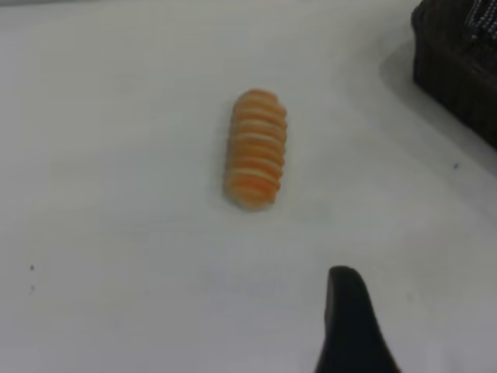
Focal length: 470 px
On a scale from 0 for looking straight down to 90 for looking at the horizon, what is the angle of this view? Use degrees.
30
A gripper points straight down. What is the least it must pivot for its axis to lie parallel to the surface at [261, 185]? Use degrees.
66
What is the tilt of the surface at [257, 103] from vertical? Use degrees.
83
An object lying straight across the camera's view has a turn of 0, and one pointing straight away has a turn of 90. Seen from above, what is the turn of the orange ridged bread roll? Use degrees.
85
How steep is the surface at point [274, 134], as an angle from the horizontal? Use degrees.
26
